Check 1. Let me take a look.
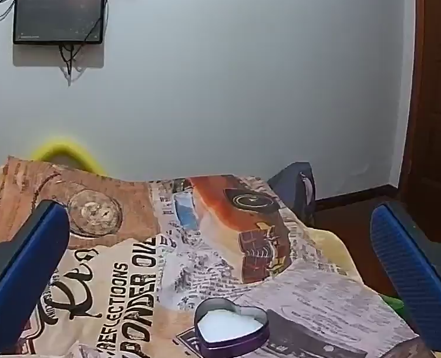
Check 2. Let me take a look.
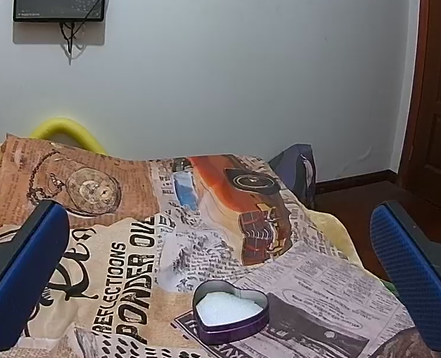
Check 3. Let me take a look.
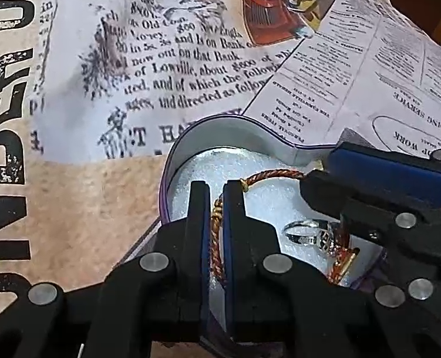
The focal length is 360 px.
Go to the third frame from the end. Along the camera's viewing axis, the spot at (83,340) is 39 cm out.
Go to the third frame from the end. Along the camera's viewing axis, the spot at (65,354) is 37 cm out.
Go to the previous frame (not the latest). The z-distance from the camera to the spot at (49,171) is 76 cm.
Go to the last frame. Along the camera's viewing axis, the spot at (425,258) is 9 cm out.
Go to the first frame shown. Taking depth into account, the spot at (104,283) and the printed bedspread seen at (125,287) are 3 cm apart.
